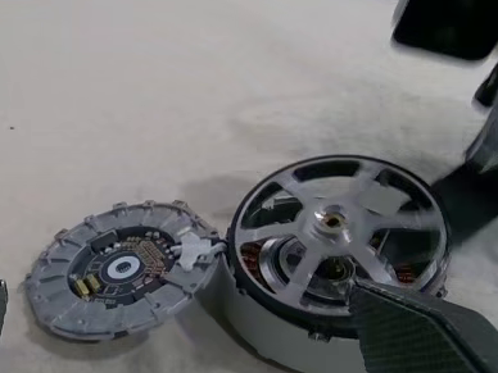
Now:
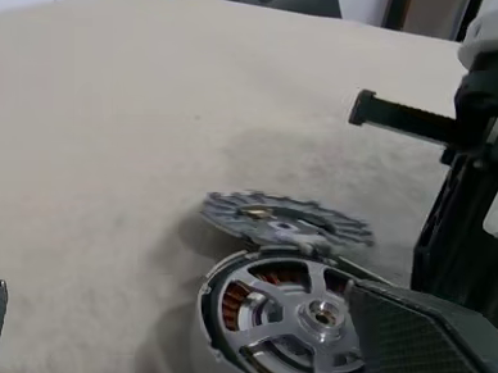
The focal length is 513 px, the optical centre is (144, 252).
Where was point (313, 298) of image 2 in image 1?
moved
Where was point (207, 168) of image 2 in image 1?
[222, 140]
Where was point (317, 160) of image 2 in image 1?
[330, 132]
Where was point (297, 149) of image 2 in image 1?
[310, 121]
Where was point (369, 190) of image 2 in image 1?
hidden
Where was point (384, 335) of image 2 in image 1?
on the gripper
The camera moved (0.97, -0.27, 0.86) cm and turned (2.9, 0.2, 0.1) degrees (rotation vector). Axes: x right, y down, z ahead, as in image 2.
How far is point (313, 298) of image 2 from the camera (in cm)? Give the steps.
In image 1: it moved, so can't triangulate
Depth by eye ≈ 20.0 cm
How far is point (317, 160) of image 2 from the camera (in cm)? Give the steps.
In image 1: (330, 132)
Lens distortion: small
With the camera's turn undone = (330, 132) rotated by (-2.9, -0.2, -0.1) degrees = (326, 159)
Parallax in x = 326 − 317 = 9 px, too small to triangulate
Depth by eye ≈ 36.3 cm
